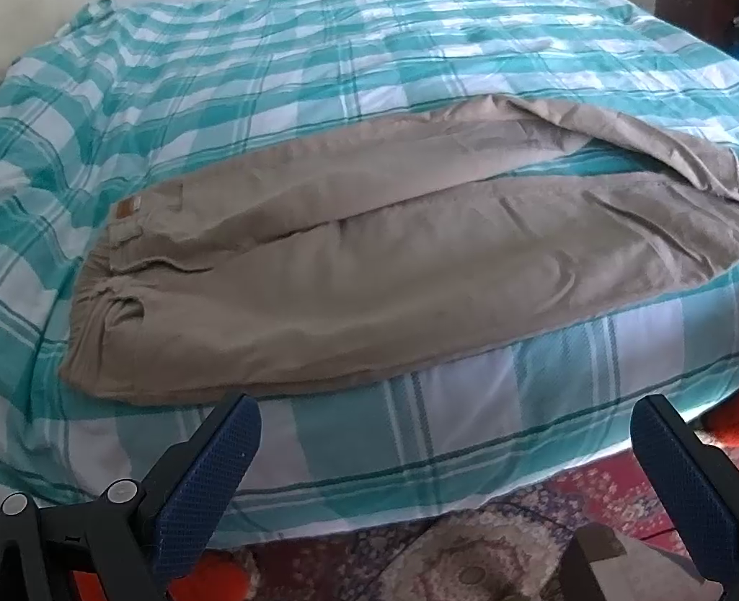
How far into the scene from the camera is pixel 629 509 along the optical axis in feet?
2.079

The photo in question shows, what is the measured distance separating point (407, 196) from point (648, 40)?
81.2cm

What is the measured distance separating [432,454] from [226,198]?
15.24 inches

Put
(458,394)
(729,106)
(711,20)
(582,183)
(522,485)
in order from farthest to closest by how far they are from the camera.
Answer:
1. (711,20)
2. (729,106)
3. (582,183)
4. (522,485)
5. (458,394)

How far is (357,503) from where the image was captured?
36.8 centimetres

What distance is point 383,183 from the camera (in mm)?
490

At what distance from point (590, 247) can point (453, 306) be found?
0.485ft

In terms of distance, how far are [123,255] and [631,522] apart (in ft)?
2.869

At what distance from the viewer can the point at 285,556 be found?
68.1cm

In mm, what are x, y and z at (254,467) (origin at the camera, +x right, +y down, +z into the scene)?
(-98, 137, 343)

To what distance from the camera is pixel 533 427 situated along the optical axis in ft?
1.126

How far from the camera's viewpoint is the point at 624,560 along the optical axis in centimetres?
21.6

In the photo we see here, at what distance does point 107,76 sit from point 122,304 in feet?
2.514

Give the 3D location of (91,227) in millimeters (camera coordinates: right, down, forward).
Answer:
(-431, -100, 581)

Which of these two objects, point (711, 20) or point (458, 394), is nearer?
point (458, 394)

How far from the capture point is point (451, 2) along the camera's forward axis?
97.8 cm

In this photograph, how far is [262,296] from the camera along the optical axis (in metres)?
0.422

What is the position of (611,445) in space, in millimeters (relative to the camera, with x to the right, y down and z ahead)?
(239, 153, 386)

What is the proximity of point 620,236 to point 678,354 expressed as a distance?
0.130 meters

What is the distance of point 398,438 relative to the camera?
0.340 m

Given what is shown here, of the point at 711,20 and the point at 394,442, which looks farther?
the point at 711,20

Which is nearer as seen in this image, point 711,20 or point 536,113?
point 536,113

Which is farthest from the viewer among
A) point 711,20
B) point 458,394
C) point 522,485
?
point 711,20
